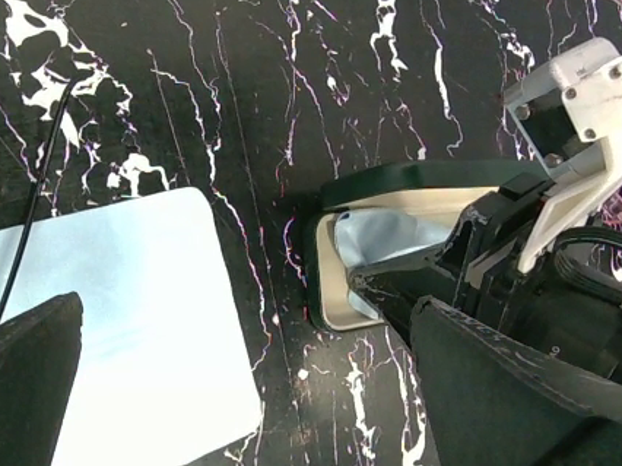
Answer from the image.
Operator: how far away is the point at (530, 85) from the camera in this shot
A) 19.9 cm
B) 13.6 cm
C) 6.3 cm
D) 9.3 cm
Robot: A
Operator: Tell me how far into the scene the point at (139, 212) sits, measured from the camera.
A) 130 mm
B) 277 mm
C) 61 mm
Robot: B
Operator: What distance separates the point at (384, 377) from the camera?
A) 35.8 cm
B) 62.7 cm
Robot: A
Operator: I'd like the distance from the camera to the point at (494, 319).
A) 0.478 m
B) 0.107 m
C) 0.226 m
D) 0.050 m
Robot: C
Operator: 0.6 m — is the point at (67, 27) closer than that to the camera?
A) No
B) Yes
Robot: B
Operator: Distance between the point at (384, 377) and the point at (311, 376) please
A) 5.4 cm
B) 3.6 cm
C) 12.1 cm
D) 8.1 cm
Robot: A
